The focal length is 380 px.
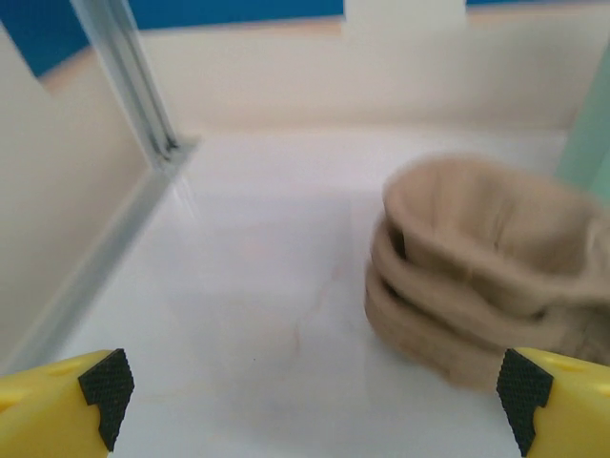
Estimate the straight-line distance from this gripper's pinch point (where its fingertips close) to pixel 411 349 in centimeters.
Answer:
12.6

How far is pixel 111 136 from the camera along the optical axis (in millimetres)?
463

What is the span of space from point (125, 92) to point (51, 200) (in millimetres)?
176

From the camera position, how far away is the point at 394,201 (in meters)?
0.19

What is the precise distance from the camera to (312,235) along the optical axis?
0.35 meters

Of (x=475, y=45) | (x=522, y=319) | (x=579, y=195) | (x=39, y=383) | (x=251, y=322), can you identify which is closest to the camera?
(x=39, y=383)

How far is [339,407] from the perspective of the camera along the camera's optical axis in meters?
0.23

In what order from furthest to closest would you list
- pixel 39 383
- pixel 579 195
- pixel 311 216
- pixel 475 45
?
pixel 475 45, pixel 311 216, pixel 579 195, pixel 39 383

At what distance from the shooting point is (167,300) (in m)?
0.31

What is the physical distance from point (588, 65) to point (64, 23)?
1.842ft

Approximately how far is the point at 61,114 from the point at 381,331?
388mm

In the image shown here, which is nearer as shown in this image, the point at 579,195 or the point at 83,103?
the point at 579,195

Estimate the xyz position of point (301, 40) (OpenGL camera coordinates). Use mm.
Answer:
(-4, 216, -429)

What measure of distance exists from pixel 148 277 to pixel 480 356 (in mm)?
272

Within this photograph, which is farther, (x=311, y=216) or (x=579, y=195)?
(x=311, y=216)

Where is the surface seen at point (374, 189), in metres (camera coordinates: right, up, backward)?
(0.070, 0.040, -0.385)

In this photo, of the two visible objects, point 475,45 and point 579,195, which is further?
point 475,45

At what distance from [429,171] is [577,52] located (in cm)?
32.3

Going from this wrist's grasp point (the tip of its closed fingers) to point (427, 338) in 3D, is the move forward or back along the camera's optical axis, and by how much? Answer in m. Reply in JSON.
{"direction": "forward", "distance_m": 0.093}

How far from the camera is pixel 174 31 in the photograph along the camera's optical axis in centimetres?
44.4

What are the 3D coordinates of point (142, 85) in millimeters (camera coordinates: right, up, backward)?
(-212, 186, -483)

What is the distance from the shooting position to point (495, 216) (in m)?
0.22

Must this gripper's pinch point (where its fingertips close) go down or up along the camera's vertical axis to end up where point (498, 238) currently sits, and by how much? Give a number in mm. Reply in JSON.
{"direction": "up", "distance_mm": 29}

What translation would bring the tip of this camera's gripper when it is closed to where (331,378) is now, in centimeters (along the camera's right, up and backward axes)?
(1.5, -6.4, -15.3)

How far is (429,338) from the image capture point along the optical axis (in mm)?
186

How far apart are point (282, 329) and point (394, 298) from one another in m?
0.11

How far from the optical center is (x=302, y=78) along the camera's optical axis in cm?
45.9
